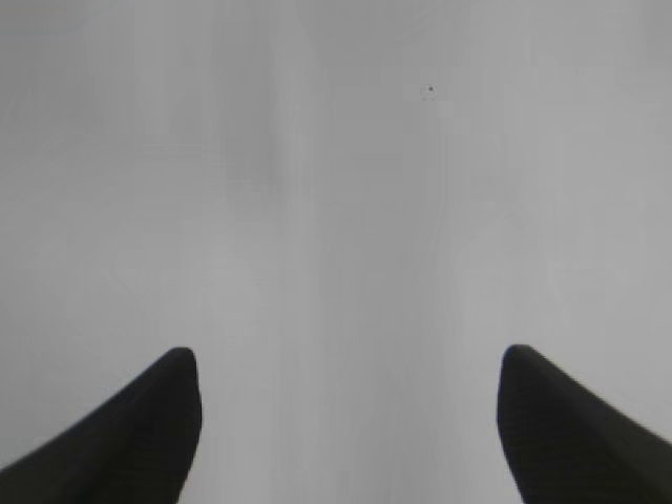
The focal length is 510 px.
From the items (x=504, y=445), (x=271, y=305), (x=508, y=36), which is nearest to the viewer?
(x=504, y=445)

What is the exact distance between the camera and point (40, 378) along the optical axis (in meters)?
0.274

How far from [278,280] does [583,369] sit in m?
0.137

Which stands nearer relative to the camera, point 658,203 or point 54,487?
point 54,487

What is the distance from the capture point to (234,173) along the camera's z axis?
0.765 ft

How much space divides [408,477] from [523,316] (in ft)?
0.311

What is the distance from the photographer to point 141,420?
3.55 inches

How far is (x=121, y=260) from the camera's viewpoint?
0.252 metres

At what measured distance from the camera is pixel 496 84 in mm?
206

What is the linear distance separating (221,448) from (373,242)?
13.3 cm

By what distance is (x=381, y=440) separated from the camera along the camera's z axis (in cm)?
24.4

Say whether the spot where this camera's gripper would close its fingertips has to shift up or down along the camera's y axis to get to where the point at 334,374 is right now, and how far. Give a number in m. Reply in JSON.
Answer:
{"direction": "down", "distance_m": 0.030}

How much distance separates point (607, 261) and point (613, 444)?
150mm

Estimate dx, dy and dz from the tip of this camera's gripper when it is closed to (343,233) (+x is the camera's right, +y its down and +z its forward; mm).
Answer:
(1, -36, 109)

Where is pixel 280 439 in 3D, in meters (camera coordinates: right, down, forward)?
(-0.027, 0.100, 0.254)

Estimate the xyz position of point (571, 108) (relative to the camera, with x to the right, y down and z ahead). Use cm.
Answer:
(9.2, -4.9, 20.3)

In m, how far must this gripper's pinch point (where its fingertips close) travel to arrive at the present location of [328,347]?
0.122

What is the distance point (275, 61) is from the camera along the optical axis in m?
0.220

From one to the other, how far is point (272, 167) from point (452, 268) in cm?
9.0

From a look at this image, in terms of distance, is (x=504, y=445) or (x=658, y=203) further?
(x=658, y=203)

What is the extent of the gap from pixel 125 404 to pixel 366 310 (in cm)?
15.0

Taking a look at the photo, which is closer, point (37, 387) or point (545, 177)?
point (545, 177)

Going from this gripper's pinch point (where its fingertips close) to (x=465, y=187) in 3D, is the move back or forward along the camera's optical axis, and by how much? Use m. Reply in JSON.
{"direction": "forward", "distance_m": 0.096}

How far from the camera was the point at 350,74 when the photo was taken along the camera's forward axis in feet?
0.707

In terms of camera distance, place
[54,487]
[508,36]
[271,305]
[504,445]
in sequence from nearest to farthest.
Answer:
[54,487], [504,445], [508,36], [271,305]

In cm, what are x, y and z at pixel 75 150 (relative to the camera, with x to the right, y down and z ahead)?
(-12.3, -4.0, 24.6)

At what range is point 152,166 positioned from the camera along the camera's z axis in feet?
0.787
